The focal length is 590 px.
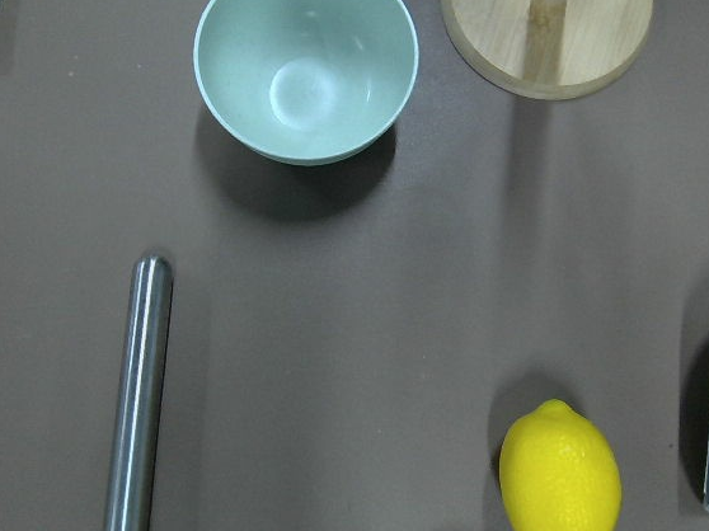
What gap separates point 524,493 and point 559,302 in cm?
12.9

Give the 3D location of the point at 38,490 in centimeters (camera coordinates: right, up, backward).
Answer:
(-19.4, -13.9, -35.5)

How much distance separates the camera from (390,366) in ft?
1.237

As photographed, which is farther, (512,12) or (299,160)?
(512,12)

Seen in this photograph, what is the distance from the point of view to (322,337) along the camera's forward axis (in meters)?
0.378

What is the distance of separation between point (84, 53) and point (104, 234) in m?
0.130

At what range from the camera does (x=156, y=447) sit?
36.1cm

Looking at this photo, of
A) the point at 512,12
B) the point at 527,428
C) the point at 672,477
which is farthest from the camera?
the point at 512,12

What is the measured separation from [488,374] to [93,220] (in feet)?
0.911

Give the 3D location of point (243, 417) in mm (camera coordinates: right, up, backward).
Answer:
(-70, -96, -367)

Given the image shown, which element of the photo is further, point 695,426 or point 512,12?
point 512,12

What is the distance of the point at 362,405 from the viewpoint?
372 millimetres

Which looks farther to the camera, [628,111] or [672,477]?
[628,111]

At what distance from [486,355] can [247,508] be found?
7.01 inches

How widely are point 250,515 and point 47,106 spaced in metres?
0.303

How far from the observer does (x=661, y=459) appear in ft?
1.225

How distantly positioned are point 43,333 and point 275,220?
0.165 m

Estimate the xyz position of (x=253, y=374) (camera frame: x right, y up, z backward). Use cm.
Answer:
(-6.4, -6.9, -37.2)

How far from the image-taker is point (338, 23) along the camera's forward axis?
390 millimetres

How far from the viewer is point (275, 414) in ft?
1.208

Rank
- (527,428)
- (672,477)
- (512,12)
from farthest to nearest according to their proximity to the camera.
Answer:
(512,12) > (672,477) > (527,428)

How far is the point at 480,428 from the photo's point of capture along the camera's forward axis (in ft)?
1.222

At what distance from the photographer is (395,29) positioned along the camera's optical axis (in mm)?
367
